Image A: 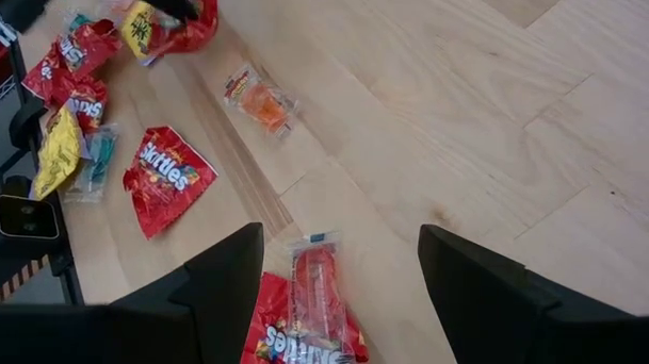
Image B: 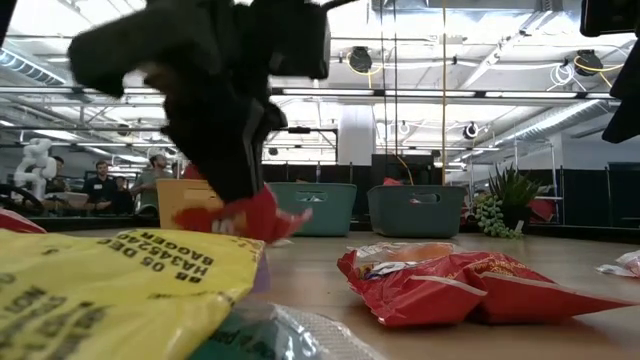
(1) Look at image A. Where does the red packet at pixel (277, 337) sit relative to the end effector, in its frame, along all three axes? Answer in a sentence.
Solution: In the tool frame, the red packet at pixel (277, 337) is offset from the fingertips by 2.9 cm to the left, 10.4 cm down and 5.9 cm forward.
